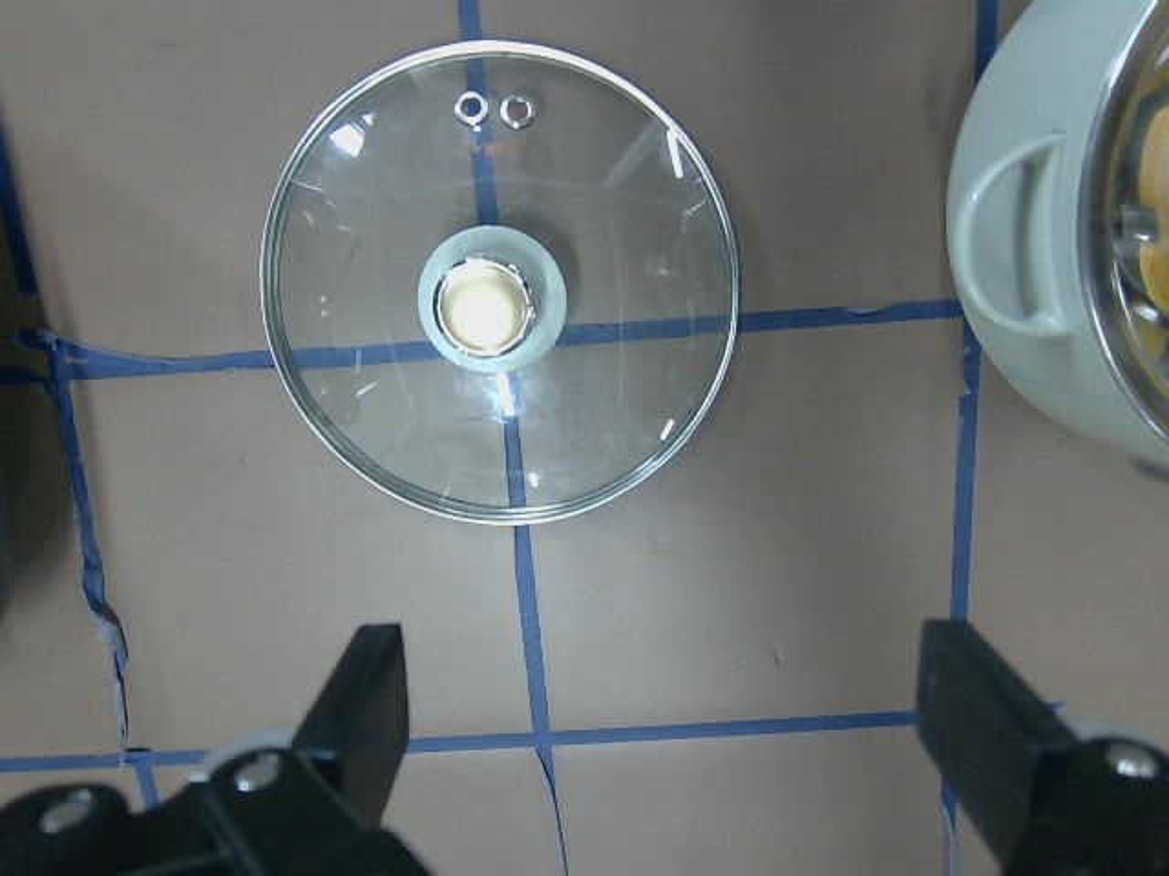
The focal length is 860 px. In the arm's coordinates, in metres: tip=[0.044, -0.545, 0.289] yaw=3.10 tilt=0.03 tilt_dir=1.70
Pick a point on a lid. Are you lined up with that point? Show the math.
Lid: at (501, 263)
Spot straight below the gripper: (631, 378)
Offset right in the picture ~ -0.057 m
Offset up in the picture ~ 0.061 m
Picture right, in the arm's axes = (cos(yaw), sin(yaw)) = (cos(3.10), sin(3.10)) = (-0.999, 0.042)
Picture up, in the arm's axes = (-sin(yaw), cos(yaw)) = (-0.042, -0.999)
Move = offset right * picture right + offset up * picture up = -0.057 * (-0.999, 0.042) + 0.061 * (-0.042, -0.999) = (0.054, -0.063) m
Goal = tip + move = (0.044, -0.545) + (0.054, -0.063) = (0.098, -0.608) m
Length of the move = sqrt(0.054**2 + (-0.063)**2) = 0.083 m
Lined up (within 0.02 m)? 0.083 >= 0.02, so no
